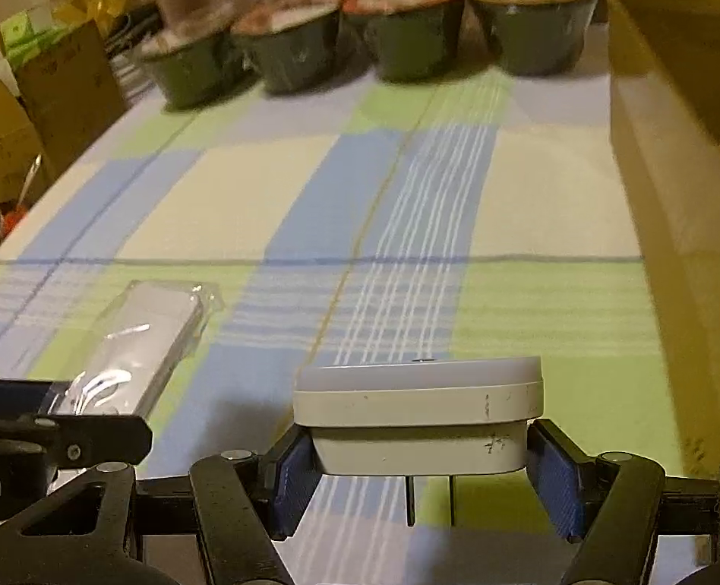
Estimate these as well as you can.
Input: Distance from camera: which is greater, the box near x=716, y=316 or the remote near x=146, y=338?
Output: remote
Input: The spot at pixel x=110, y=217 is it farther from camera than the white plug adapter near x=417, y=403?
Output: Yes
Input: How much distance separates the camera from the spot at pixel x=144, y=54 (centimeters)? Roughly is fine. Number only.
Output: 60
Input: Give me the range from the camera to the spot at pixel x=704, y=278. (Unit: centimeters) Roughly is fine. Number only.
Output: 17
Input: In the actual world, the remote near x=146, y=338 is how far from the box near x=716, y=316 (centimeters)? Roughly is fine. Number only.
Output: 21
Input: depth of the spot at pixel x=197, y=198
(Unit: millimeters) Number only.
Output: 481
